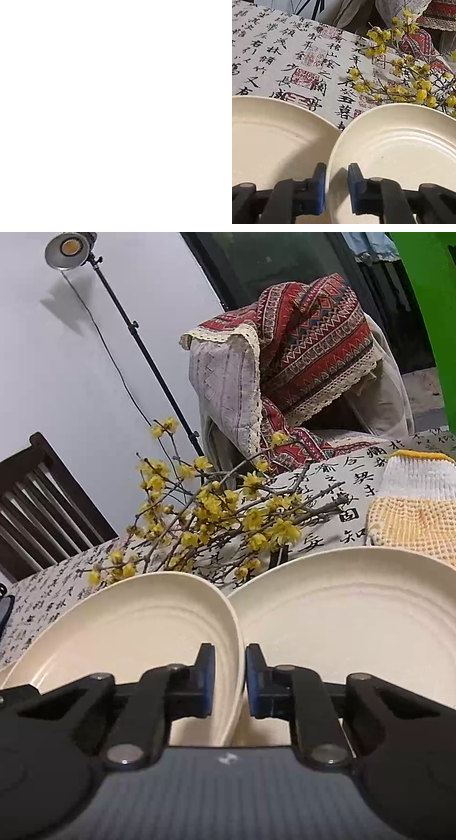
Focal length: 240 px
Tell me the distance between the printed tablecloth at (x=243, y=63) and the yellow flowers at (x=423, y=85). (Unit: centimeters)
about 21.8cm
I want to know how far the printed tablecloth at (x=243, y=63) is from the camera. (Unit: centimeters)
about 28.3cm
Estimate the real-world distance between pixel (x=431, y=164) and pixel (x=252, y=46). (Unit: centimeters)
about 27.2cm
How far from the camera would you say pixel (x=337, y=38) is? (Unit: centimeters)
about 40.1cm
